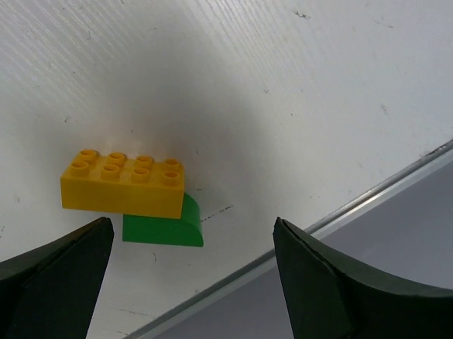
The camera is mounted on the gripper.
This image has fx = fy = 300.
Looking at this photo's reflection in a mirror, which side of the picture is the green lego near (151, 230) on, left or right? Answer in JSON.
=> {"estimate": "right"}
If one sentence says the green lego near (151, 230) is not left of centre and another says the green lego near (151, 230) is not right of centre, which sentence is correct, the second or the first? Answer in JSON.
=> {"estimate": "the second"}
